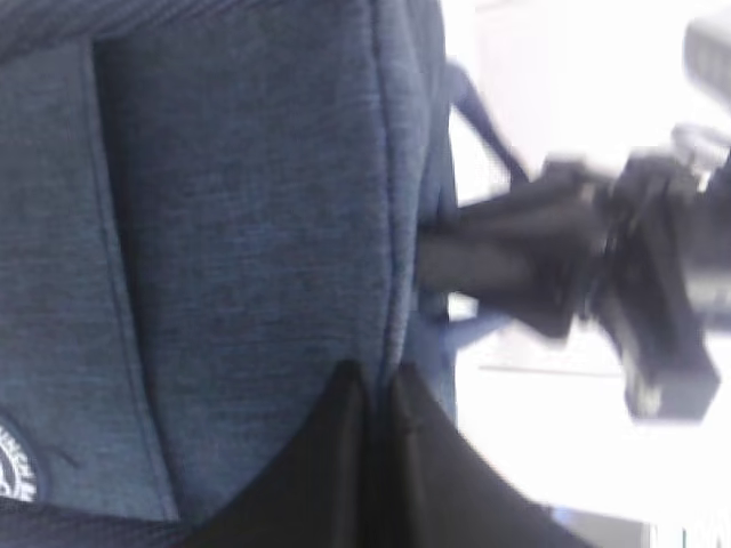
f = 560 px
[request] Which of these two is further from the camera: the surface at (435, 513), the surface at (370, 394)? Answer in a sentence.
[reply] Seen from the camera, of the surface at (435, 513) and the surface at (370, 394) the further one is the surface at (370, 394).
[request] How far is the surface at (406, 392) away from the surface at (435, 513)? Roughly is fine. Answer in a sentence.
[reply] A string stretched from the surface at (406, 392) to the surface at (435, 513) would measure 3 cm.
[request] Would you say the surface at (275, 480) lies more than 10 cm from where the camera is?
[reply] nope
